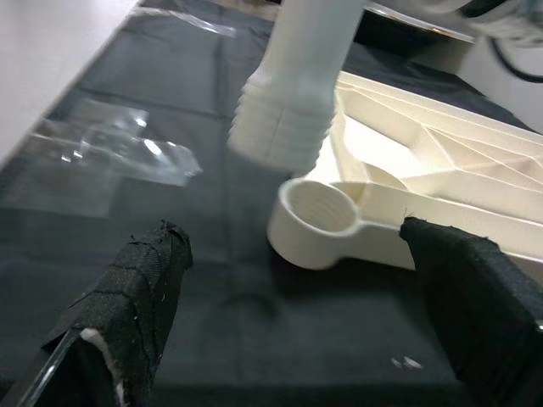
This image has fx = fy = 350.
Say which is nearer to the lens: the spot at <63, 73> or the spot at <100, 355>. Should be the spot at <100, 355>.
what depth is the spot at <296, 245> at Close to 20 cm.
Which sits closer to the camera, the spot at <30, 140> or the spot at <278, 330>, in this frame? The closer one is the spot at <278, 330>.
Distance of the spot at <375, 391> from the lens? Approximately 16 cm.
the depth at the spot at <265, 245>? Approximately 21 cm.
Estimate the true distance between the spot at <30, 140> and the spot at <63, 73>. It's about 13 cm.
